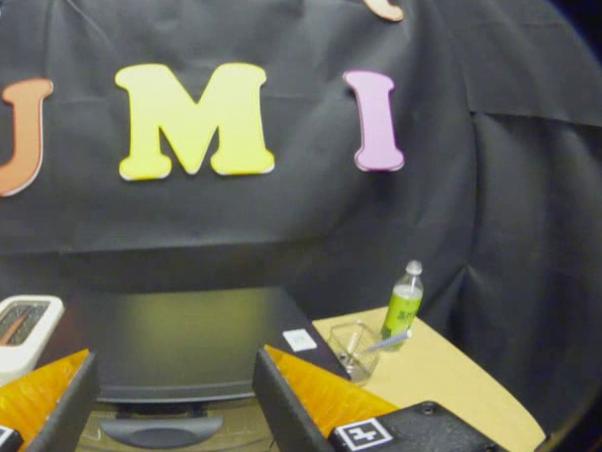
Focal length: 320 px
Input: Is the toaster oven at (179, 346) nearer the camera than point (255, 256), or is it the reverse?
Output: The toaster oven at (179, 346)
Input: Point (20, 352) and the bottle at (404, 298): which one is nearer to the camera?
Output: Point (20, 352)
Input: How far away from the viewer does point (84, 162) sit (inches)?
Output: 21 in
